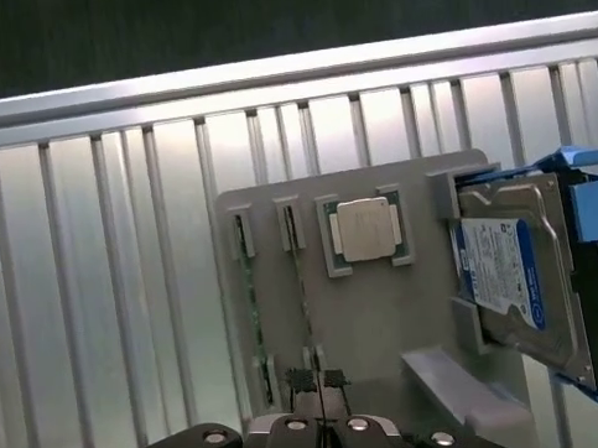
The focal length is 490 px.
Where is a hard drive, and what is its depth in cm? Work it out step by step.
Location: (536, 271)
Edge pixels: (528, 175), (555, 370)
Apparent size = √((555 − 528)² + (370 − 175)²) = 197 px
Actual size ≈ 10.1 cm
Distance = focal length × actual size ÷ apparent size = 490 × 10.1 ÷ 197 = 25.1 cm
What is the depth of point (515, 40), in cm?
38.1
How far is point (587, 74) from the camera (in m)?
0.383
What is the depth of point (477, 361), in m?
0.364
